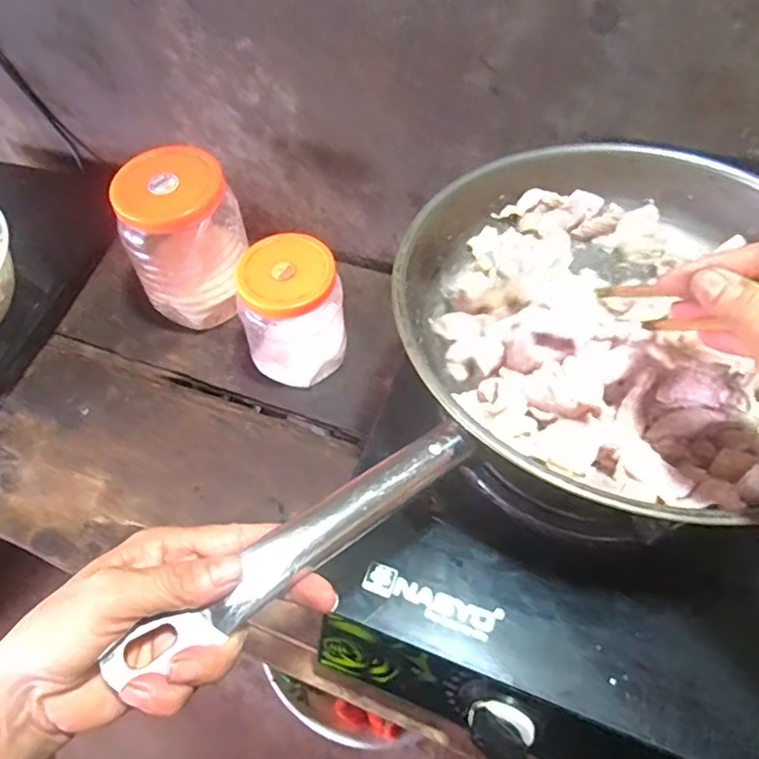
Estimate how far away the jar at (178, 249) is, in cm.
61.8
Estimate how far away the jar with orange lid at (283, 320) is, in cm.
57.9
